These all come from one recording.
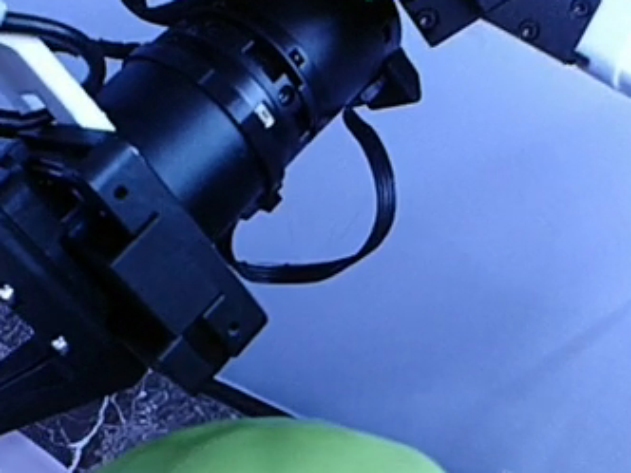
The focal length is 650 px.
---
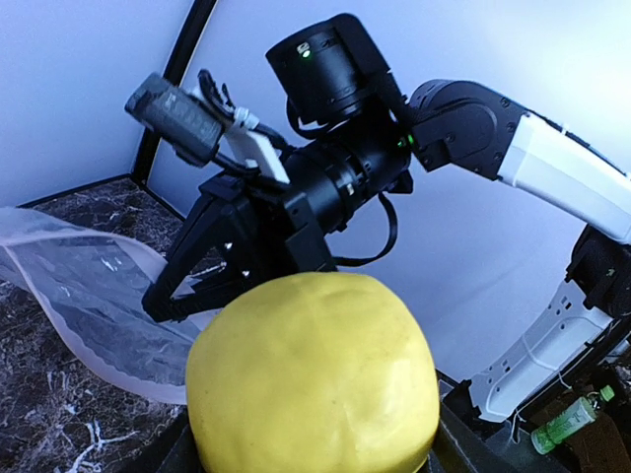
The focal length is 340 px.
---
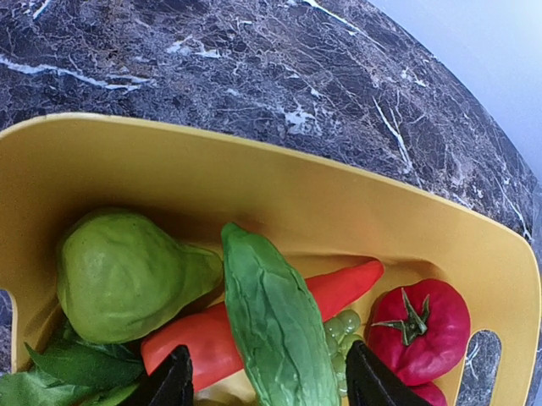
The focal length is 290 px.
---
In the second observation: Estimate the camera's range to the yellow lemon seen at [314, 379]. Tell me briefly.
Roughly 2.7 in.
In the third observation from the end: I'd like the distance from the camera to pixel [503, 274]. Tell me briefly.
22.3 in or so.
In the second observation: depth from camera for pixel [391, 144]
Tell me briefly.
Roughly 8.8 in from the viewpoint.
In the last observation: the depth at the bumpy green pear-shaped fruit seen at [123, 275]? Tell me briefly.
Depth: 4.0 in.
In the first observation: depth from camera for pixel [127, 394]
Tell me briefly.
Depth: 22.6 in.
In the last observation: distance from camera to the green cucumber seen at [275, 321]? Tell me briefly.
Looks like 4.3 in.
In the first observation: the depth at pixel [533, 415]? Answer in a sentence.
Its depth is about 24.1 in.
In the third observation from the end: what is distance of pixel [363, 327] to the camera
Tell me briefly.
24.6 in, roughly.
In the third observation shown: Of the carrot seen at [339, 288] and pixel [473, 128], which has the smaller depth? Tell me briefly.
The carrot seen at [339, 288].
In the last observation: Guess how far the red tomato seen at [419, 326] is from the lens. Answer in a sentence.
It's roughly 6.0 in from the lens.
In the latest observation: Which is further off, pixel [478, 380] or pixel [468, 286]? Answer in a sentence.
That would be pixel [478, 380].
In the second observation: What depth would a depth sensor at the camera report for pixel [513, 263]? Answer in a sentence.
That's 20.2 in.
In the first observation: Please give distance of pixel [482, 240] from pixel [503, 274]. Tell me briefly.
Best guess: 1.5 in.
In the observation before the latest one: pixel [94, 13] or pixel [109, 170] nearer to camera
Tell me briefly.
Closer: pixel [94, 13]
